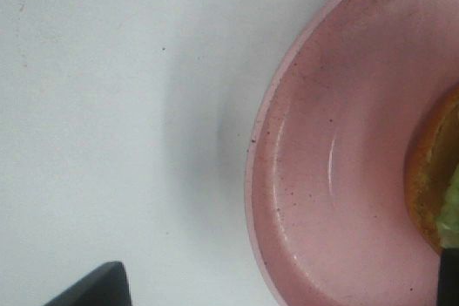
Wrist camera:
Question: How far is the pink plate at <348, 267> in front of your fingers, counting only the direction they point, in centimeters?
Answer: 8.3 cm

Question: How far to the side of the end effector does the pink plate at <348, 267> lie, in centimeters?
Answer: 3.6 cm to the right

